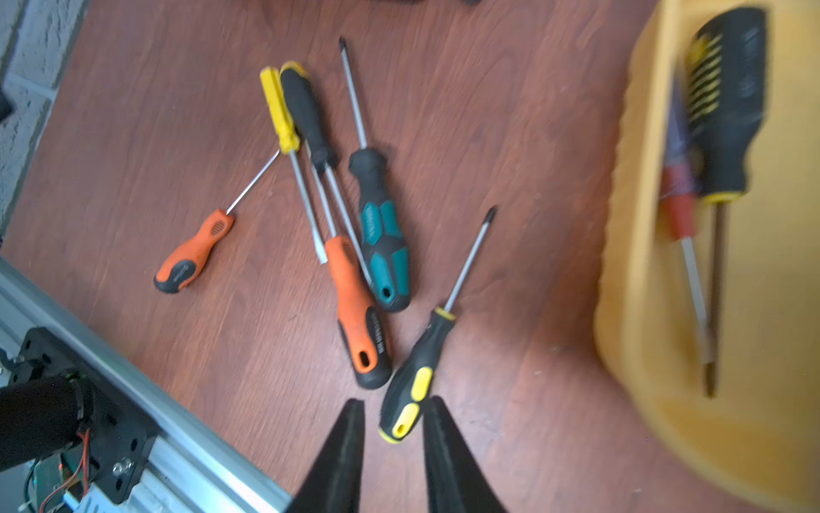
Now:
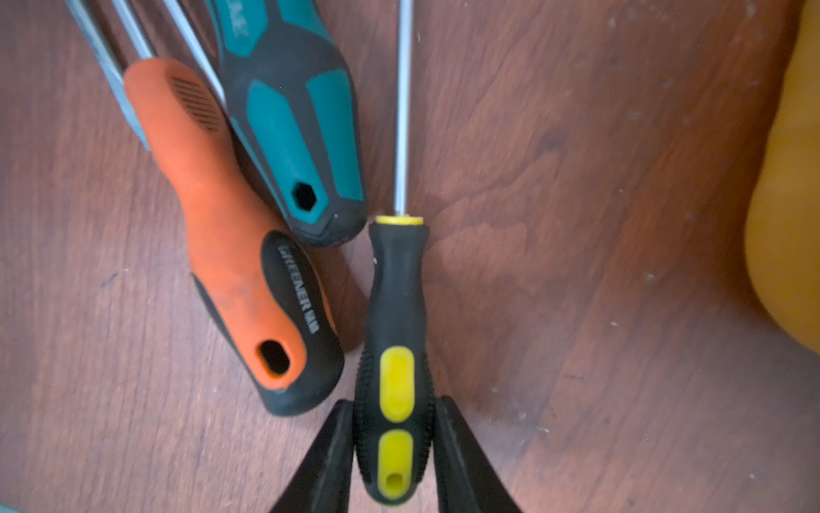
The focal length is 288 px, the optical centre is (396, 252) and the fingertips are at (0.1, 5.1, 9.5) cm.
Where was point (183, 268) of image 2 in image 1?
[325, 316]
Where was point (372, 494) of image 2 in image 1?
[387, 434]
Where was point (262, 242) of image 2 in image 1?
[366, 310]
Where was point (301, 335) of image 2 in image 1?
[376, 352]
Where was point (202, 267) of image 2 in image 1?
[342, 316]
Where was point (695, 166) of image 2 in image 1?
[572, 294]
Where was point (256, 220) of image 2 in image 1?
[365, 301]
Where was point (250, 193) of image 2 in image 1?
[365, 290]
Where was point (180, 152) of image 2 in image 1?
[341, 272]
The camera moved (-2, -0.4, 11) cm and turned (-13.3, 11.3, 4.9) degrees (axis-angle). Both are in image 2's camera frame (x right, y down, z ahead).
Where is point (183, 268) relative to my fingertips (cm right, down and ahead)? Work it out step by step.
Match in image 1: (325, 316)
Lens distortion: small
Corrected for the turn = (325, 316) rotated by (13.3, -11.3, -4.9) degrees = (267, 259)
Parallax in x = 267 - 183 = 84 px
Pixels from centre = 267 - 396 = -129 px
Depth = (focal length * move right - pixels from centre * move ahead) / parallax = (288 * (-2) - (-129) * 11) / 84 = (-576 - (-1419)) / 84 = 843 / 84 = 10.0 cm
Right of the camera = (x - centre x) * depth / focal length = (183 - 396) * 10.0 / 288 = -7.4 cm
Down from the camera = (y - centre y) * depth / focal length = (268 - 252) * 10.0 / 288 = 0.6 cm
From the fingertips = (right, down, depth) - fingertips = (-7.4, 0.6, 10.0) - (0.1, 5.1, 9.5) = (-7.5, -4.5, 0.5) cm
If I closed now, would that point be between the fingertips? no
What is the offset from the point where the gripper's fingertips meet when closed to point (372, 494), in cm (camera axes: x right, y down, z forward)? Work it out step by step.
Match in image 1: (387, 434)
Lens distortion: small
Corrected for the turn = (387, 434) rotated by (13.3, -11.3, -4.9) degrees = (345, 356)
Parallax in y = 356 - 494 = -138 px
Pixels from centre = 356 - 252 = 104 px
Depth = (focal length * move down - pixels from centre * move ahead) / parallax = (288 * (-0.4) - 104 * 11) / (-138) = (-115.2 - 1144) / (-138) = -1259.2 / (-138) = 9.1 cm
Right of the camera ≈ -0.8 cm
Down from the camera ≈ 7.2 cm
From the fingertips = (right, down, depth) - fingertips = (-0.8, 7.2, 9.1) - (0.1, 5.1, 9.5) = (-0.9, 2.1, -0.4) cm
If I closed now, would that point be between the fingertips? maybe
